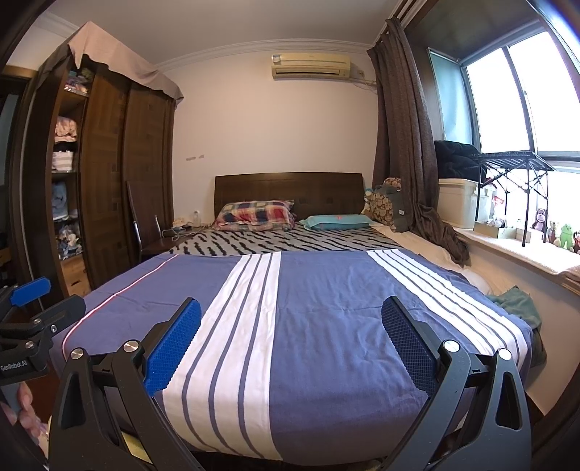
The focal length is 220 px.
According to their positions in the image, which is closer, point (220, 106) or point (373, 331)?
point (373, 331)

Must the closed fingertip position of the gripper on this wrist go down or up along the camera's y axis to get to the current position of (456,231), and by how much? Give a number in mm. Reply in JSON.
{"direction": "up", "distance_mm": 77}

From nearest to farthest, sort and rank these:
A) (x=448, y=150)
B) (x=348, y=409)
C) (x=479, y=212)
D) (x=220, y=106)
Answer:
(x=348, y=409)
(x=479, y=212)
(x=448, y=150)
(x=220, y=106)

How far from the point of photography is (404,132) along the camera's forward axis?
1.443 meters

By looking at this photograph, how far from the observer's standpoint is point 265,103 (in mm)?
2011

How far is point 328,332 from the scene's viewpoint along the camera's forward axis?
0.476 meters

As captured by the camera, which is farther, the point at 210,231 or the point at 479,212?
the point at 210,231

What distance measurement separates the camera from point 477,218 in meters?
1.044

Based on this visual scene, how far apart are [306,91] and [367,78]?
71.6 cm

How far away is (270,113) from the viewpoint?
2035 millimetres

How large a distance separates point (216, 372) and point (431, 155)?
1.669 metres

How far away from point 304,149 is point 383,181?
85.6 centimetres

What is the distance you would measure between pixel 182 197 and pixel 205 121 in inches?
34.67

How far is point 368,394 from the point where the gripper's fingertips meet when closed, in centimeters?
31.2

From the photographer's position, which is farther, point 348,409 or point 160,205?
point 160,205

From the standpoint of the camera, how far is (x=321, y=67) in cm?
174.9

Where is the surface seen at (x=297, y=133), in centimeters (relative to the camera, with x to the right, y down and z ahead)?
(7.8, -106.2, 207.6)

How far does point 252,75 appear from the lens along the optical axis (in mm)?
1930

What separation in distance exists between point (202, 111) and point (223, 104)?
25.9 cm

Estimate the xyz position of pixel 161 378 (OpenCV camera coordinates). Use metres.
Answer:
(-0.051, 0.055, 0.065)

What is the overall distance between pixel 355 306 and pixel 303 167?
1.790 meters

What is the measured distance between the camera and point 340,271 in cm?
88.2

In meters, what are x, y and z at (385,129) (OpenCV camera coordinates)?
(0.959, -1.095, 1.897)

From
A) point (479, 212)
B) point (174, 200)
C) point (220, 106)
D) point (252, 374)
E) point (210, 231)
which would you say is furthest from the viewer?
point (174, 200)

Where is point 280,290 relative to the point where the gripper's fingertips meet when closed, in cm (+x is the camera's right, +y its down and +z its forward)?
(-2.9, 13.4, 59.2)

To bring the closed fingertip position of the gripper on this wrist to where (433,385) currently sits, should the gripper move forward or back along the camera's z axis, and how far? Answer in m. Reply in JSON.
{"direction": "back", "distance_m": 0.076}

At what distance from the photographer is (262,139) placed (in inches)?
82.56
